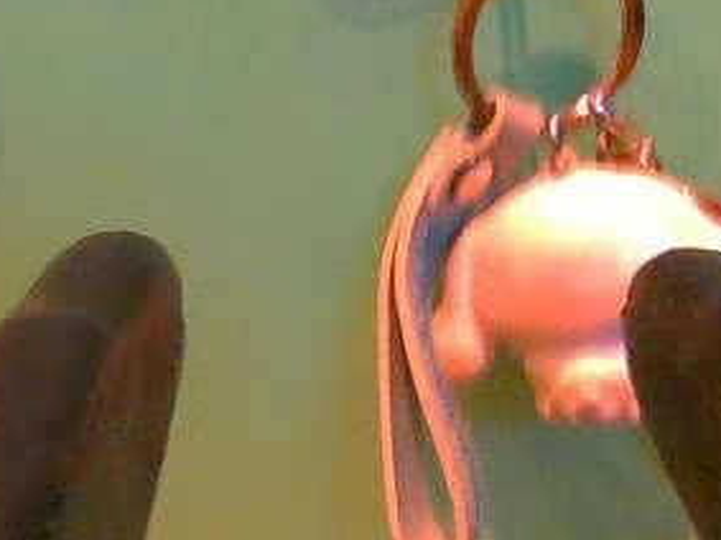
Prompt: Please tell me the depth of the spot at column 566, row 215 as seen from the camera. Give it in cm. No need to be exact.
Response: 14 cm

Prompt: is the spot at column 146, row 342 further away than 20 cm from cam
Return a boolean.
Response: false

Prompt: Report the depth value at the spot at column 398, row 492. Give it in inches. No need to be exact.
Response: 6 in

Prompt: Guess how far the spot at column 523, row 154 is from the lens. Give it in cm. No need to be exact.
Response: 14 cm

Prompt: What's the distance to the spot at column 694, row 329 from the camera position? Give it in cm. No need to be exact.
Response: 9 cm

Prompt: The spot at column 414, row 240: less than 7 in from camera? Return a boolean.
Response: true

